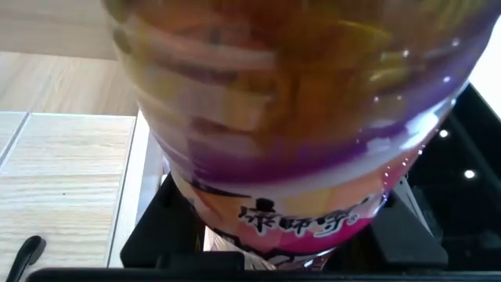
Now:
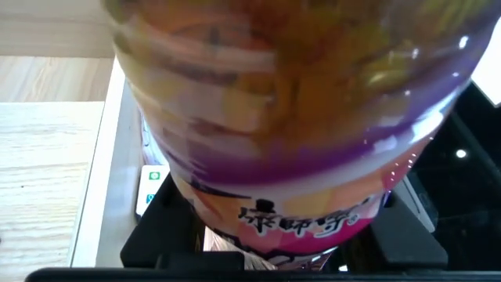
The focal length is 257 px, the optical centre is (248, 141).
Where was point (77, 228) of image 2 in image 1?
[112, 235]
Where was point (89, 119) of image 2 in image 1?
[122, 132]
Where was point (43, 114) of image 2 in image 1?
[81, 126]
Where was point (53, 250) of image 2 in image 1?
[91, 255]
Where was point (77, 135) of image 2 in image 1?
[111, 148]
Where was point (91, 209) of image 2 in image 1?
[124, 219]
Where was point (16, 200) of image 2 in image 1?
[59, 207]
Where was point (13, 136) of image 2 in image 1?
[55, 146]
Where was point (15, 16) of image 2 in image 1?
[44, 20]
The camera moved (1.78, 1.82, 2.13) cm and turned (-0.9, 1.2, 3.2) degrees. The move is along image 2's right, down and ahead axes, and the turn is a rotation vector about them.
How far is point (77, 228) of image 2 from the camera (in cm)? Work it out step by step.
Match in image 1: (112, 235)
Lens distortion: small
With the camera's turn undone = (112, 235) rotated by (0.9, -1.2, -3.2) degrees = (111, 239)
Parallax in x = 111 - 77 = 34 px
Pixels from centre = 111 - 248 = -137 px
Depth = (focal length * move right - pixels from centre * move ahead) / parallax = (257 * 1.78 - (-137) * 2.13) / 34 = (457.46 - (-291.81)) / 34 = 749.27 / 34 = 22.0 cm
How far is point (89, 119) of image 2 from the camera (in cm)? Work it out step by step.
Match in image 1: (122, 132)
Lens distortion: small
With the camera's turn undone = (122, 132) rotated by (0.9, -1.2, -3.2) degrees = (115, 135)
Parallax in x = 115 - 89 = 26 px
Pixels from centre = 115 - 248 = -133 px
Depth = (focal length * move right - pixels from centre * move ahead) / parallax = (257 * 1.78 - (-133) * 2.13) / 26 = (457.46 - (-283.29)) / 26 = 740.75 / 26 = 28.5 cm
